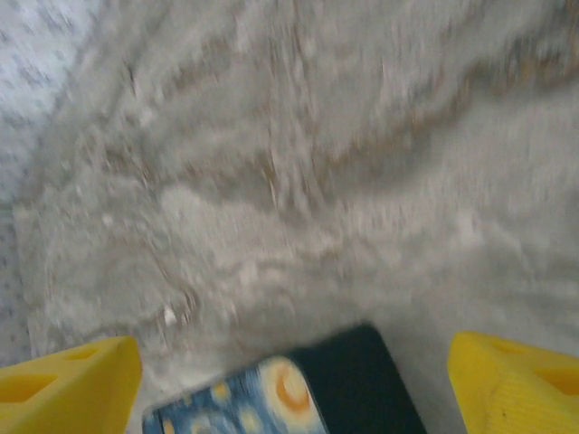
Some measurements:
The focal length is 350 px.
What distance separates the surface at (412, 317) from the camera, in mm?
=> around 202 millimetres
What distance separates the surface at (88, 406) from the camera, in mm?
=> around 72 millimetres
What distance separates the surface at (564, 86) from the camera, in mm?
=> around 157 millimetres
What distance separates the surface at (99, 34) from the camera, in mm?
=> around 481 millimetres
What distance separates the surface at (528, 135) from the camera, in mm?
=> around 166 millimetres
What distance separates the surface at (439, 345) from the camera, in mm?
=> around 193 millimetres
